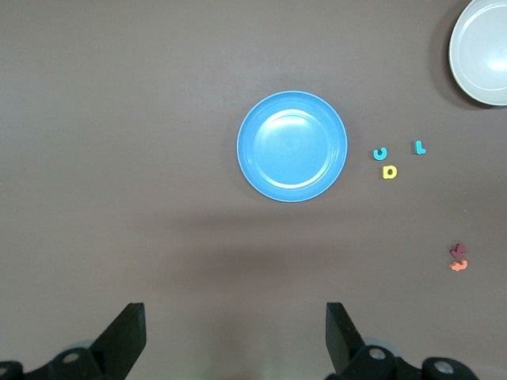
Query: I'd like to know the width of the blue plate at (x=292, y=146). Report lengths in inches. Return JSON.
Result: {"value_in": 7.8}
Query: Where along the depth axis is the blue plate at (x=292, y=146), counting from the camera, in inches? Return JSON.
Result: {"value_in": 22.3}
